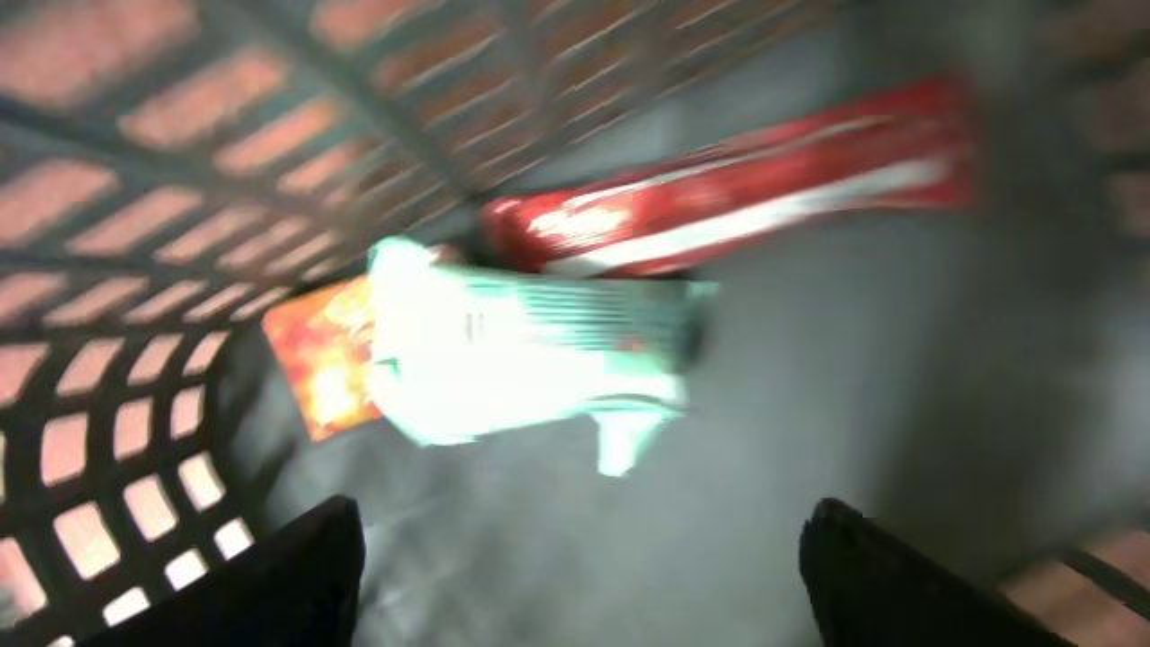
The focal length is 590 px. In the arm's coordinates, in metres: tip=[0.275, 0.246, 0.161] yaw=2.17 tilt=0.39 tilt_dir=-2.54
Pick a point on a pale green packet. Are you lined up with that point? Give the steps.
Pale green packet: pixel (521, 342)
Going straight down, the gripper lands at: (576, 405)
Error right in the picture ≈ -0.018 m
Error up in the picture ≈ 0.021 m
Picture right, in the arm's axes = (cos(yaw), sin(yaw)) = (cos(2.17), sin(2.17)) = (-0.564, 0.826)
Picture up, in the arm's axes = (-sin(yaw), cos(yaw)) = (-0.826, -0.564)
Move = error right × picture right + error up × picture up = -0.018 × (-0.564, 0.826) + 0.021 × (-0.826, -0.564) = (-0.007, -0.027) m
Target = tip + move = (0.275, 0.246) + (-0.007, -0.027) = (0.268, 0.219) m
Distance to move = √((-0.007)² + (-0.027)²) = 0.028 m
Lined up (within 0.02 m)? 0.028 ≥ 0.02, so no
